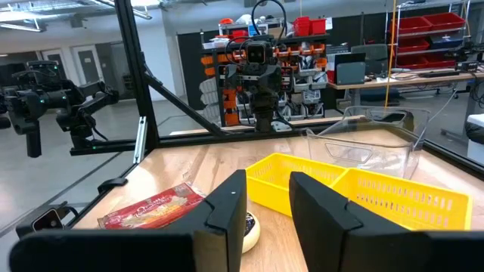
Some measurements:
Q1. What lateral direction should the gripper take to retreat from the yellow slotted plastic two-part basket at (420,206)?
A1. left

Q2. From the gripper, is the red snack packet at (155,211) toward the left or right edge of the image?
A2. left

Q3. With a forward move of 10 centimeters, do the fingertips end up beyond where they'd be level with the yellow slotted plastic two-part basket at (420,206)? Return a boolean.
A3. false

